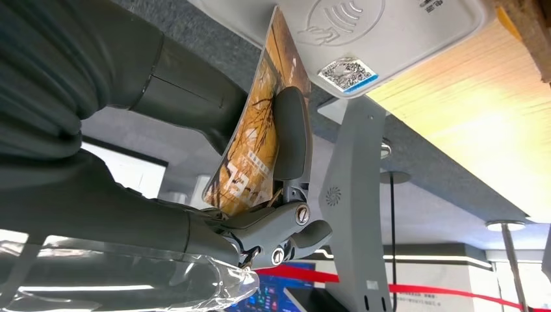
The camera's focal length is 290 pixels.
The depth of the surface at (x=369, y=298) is 116.4cm.
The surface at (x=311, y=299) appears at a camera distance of 120.0cm.
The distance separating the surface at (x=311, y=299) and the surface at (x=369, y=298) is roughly 23.3cm.
